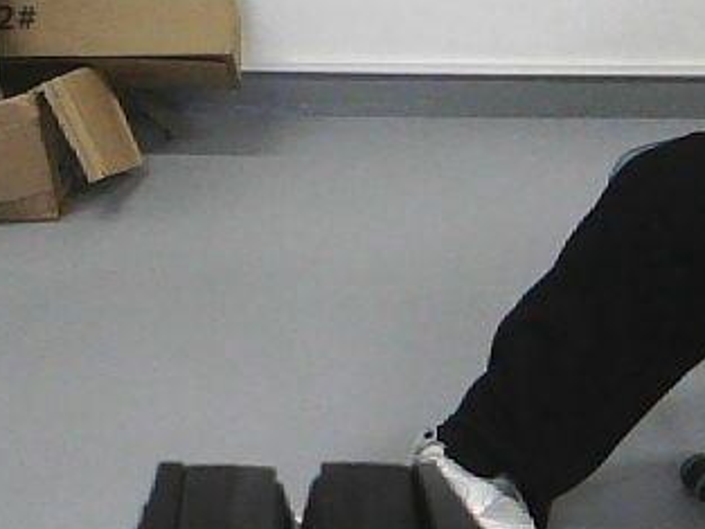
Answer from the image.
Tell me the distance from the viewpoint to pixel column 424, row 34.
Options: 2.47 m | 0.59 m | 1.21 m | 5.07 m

2.47 m

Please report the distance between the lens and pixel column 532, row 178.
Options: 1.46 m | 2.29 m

2.29 m

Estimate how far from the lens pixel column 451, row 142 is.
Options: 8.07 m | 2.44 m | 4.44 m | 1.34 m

2.44 m

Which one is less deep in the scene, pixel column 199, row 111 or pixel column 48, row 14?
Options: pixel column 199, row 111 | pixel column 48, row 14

pixel column 48, row 14

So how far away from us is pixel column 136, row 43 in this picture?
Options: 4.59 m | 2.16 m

2.16 m

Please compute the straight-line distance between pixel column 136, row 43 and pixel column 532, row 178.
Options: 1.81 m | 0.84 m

0.84 m

